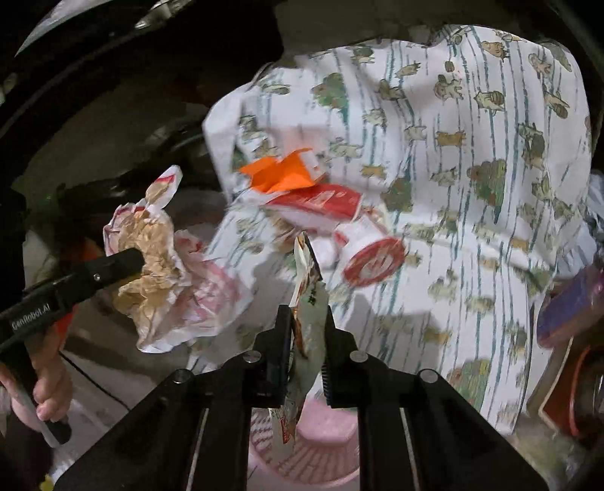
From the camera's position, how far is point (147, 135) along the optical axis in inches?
24.32

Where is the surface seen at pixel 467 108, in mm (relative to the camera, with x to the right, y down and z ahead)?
(198, -171, 182)

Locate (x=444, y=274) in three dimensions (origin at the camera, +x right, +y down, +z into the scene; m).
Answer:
(0.212, 0.034, 0.296)

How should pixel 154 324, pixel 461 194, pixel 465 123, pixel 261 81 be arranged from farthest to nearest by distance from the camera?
pixel 261 81, pixel 461 194, pixel 465 123, pixel 154 324

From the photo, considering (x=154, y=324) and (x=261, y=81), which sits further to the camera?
(x=261, y=81)

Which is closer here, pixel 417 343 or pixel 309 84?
pixel 417 343

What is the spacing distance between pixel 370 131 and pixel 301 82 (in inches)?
6.40

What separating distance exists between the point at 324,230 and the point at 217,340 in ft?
0.746

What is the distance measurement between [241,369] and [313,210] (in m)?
0.240

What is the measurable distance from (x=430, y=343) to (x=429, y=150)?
25.3 cm

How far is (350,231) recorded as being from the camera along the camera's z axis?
286 mm

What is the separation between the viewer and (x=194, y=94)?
0.587m

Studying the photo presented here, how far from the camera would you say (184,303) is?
15.1cm

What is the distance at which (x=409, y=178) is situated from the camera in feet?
0.996

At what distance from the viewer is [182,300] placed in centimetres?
15.1

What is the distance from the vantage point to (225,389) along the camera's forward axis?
62 millimetres

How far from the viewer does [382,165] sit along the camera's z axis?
1.120 ft

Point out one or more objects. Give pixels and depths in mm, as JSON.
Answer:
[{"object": "red-bottomed paper cup", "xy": [370, 260], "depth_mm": 271}, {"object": "red carton", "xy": [321, 204], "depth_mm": 295}, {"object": "cloth-covered table", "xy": [471, 170], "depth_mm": 240}, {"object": "orange paper", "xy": [283, 175], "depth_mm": 331}, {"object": "flat printed sachet wrapper", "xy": [308, 302], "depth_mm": 108}]
